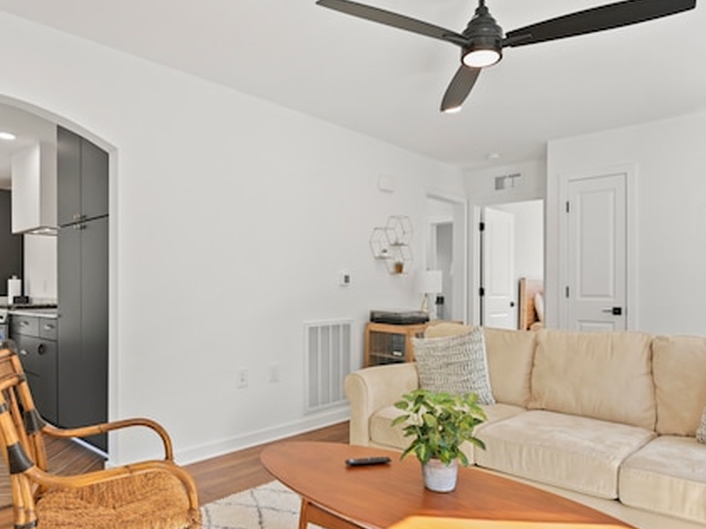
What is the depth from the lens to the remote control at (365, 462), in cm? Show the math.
Edges: (345, 463), (391, 460)
True size across the view ≈ 17.4 cm
Apparent size = √((391 − 345)² + (463 − 460)²) = 46 px
Focal length ≈ 510 px
Depth = focal length × true size / apparent size = 510 × 17.4 / 46 = 192.9 cm
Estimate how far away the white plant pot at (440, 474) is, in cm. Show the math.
Edges: (422, 474), (458, 474)
True size across the view ≈ 12.0 cm
Apparent size = 458 − 422 = 36 px
Depth = focal length × true size / apparent size = 510 × 12.0 / 36 = 170.0 cm
